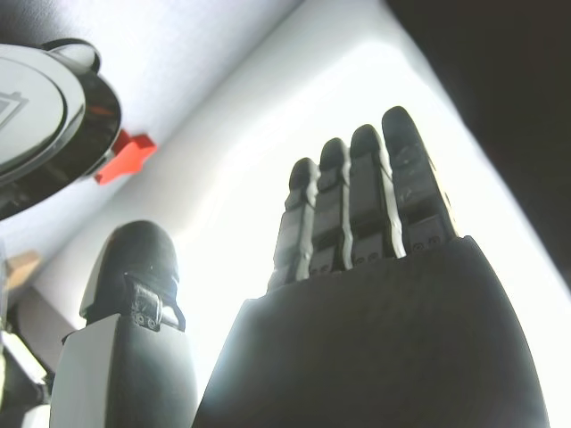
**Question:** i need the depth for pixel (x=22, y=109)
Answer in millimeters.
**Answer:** It's 153 mm away.

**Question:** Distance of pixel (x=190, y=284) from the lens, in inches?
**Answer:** It's 14.5 in away.

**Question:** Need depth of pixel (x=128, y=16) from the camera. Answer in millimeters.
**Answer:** About 153 mm from the camera.

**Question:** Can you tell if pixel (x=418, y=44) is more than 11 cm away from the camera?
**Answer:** yep

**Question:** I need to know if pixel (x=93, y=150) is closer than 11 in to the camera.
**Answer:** yep

